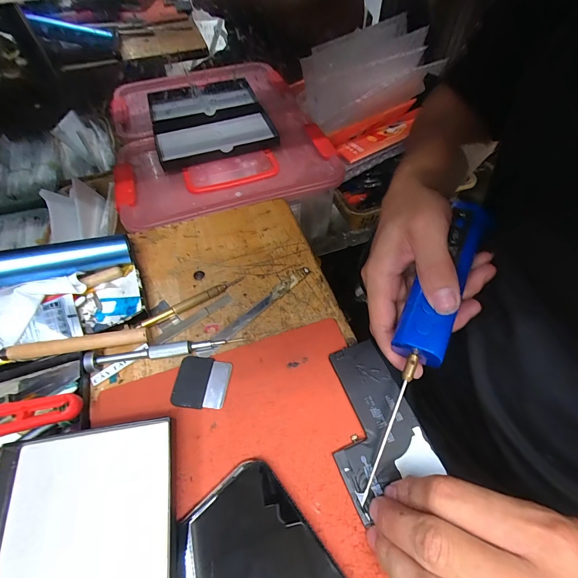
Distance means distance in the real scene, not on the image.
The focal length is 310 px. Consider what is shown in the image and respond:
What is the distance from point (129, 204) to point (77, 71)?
319mm

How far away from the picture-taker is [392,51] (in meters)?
0.46

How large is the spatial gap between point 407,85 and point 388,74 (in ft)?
0.15

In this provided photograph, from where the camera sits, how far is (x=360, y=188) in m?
0.60

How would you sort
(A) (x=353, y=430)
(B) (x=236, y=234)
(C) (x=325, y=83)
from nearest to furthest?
1. (A) (x=353, y=430)
2. (B) (x=236, y=234)
3. (C) (x=325, y=83)

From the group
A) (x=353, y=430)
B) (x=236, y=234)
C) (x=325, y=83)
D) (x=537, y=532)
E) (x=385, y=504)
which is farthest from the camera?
(x=325, y=83)

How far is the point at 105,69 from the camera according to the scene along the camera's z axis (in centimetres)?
51.1

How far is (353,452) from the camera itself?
210mm

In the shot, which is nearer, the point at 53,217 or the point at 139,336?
the point at 139,336

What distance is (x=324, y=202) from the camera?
1.539ft

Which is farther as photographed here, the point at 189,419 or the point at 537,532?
the point at 189,419

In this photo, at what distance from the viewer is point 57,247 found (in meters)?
0.27

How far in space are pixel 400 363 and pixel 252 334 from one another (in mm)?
124

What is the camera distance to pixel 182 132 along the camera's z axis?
1.542 ft

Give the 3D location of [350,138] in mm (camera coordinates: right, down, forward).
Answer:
(104, -257, 521)

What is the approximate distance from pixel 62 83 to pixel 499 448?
0.85m

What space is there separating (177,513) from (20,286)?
0.727 feet

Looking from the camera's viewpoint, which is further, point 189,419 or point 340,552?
point 189,419

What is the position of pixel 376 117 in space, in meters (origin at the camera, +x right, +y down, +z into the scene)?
(0.142, -0.278, 0.496)

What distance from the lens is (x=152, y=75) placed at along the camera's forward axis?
553 mm

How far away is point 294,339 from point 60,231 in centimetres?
37.1

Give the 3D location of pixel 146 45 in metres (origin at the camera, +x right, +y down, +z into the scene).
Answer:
(-0.259, -0.445, 0.559)

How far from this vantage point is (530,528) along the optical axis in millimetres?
136
